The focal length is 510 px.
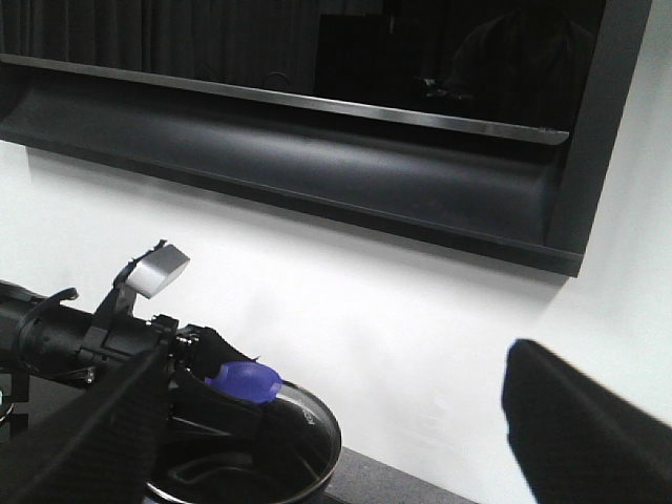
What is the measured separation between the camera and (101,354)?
1.251ft

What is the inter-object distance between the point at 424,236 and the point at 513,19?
22.8cm

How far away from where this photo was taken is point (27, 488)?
0.210ft

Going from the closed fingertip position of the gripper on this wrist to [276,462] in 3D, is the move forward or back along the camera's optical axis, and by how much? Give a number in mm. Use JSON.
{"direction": "forward", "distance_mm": 302}

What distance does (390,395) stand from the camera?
0.660 m

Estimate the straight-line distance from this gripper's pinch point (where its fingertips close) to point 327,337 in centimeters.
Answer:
57.6

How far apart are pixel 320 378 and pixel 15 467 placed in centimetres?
64.8

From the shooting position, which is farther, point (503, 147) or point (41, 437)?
point (503, 147)

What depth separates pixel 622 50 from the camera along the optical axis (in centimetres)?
41.7

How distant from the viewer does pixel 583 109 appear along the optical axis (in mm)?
446

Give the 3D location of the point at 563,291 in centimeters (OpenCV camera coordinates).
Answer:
(24.3, 5.5, 56.5)

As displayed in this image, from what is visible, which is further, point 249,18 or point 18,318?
point 249,18

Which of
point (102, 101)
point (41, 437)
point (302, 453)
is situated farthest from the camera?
point (102, 101)

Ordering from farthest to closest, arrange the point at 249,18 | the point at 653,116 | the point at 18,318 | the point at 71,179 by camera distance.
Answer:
the point at 71,179 > the point at 249,18 > the point at 653,116 > the point at 18,318

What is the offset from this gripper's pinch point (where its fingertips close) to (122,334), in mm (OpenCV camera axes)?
(-167, 39, 277)

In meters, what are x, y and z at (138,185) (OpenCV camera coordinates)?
(-0.306, -0.084, 0.781)

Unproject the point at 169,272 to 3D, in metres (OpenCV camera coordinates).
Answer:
(-0.133, 0.024, 0.401)

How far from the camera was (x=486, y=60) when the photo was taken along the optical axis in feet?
1.688

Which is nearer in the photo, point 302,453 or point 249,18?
point 302,453

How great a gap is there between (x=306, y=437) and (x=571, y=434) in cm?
39.4

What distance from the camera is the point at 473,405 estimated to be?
2.036 feet

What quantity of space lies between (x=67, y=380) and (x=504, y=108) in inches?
17.84

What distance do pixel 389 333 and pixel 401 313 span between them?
3.2 cm

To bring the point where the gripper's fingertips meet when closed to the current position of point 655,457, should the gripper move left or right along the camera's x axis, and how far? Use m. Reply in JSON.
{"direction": "right", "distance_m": 0.041}

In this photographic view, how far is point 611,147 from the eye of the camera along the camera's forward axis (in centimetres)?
44.0

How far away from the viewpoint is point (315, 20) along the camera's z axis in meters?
0.581

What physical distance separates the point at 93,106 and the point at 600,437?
2.584ft
